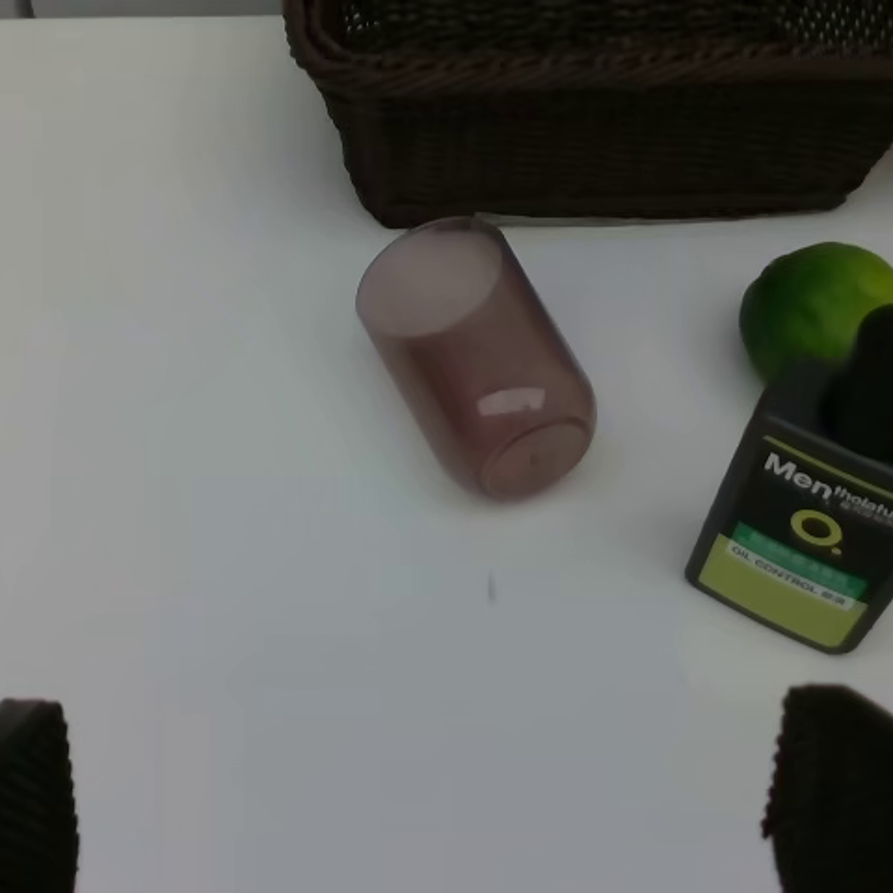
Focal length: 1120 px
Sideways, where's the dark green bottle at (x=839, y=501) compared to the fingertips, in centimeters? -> Right 13.2 cm
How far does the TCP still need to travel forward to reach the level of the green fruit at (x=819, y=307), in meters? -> Approx. 0.324 m
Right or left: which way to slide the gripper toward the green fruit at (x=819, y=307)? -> Right
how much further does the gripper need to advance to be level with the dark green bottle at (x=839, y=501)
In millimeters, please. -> Approx. 204 mm
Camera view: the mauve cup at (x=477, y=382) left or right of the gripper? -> Right
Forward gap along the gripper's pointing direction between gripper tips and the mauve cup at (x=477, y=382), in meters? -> Approx. 0.281 m
